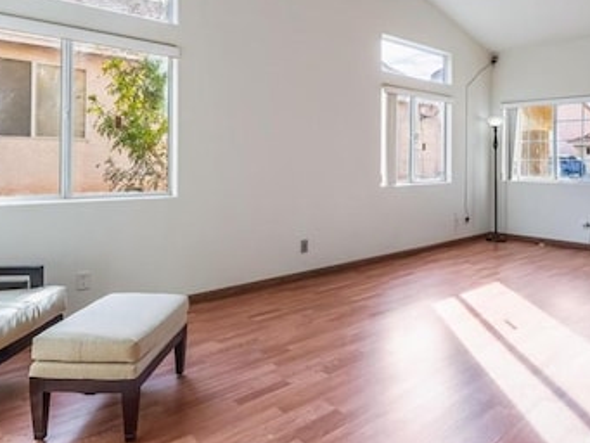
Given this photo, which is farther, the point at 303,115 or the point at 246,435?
the point at 303,115

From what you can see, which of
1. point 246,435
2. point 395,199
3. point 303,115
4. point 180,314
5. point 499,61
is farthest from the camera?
point 499,61

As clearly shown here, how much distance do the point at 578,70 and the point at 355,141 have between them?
3441 millimetres

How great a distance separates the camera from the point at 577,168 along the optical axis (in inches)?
251

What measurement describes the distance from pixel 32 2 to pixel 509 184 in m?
6.37

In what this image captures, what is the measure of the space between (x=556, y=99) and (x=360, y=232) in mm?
3527

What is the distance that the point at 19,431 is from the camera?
7.90 ft

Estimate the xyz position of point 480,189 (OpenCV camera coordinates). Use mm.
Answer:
(2837, -500, 7157)

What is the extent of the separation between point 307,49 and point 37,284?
10.5ft

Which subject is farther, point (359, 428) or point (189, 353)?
point (189, 353)

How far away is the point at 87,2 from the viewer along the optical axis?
3615 millimetres

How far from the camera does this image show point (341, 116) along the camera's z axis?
517 cm

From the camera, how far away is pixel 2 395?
9.11 feet

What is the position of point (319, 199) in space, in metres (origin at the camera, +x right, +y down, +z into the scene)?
(0.27, -0.24, 5.07)

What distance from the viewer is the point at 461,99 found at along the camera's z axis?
6621 mm

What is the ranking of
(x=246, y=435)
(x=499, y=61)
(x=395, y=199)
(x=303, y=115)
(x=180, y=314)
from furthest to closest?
1. (x=499, y=61)
2. (x=395, y=199)
3. (x=303, y=115)
4. (x=180, y=314)
5. (x=246, y=435)

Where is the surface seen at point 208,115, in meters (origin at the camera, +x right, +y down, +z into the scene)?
(-0.73, -0.93, 4.18)

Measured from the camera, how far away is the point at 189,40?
401cm

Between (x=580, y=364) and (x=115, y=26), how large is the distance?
3.95 meters

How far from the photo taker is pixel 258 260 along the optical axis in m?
4.68

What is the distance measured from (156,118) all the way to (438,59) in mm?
4160

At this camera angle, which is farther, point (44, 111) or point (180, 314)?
point (44, 111)

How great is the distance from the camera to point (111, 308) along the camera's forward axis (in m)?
2.61
